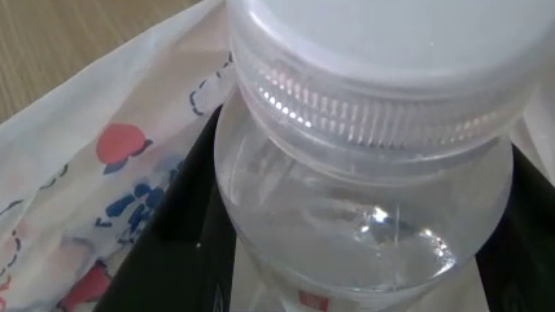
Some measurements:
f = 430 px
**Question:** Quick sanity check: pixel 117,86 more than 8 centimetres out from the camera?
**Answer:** yes

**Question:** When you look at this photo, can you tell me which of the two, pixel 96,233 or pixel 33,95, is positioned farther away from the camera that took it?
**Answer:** When pixel 96,233 and pixel 33,95 are compared by camera distance, the farther is pixel 33,95.

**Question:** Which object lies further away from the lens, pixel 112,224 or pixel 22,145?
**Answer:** Of pixel 112,224 and pixel 22,145, the camera is farther from pixel 112,224.

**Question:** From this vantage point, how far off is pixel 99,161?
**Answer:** Relative to the camera, pixel 99,161 sits at a depth of 22.9 centimetres.

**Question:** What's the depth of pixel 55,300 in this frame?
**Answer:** The camera depth at pixel 55,300 is 24.2 centimetres.

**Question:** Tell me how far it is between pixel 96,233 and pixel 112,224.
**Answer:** The actual distance between pixel 96,233 and pixel 112,224 is close to 0.9 centimetres.

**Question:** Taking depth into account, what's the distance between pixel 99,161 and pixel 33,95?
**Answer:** Pixel 99,161 and pixel 33,95 sit about 10.5 centimetres from each other.

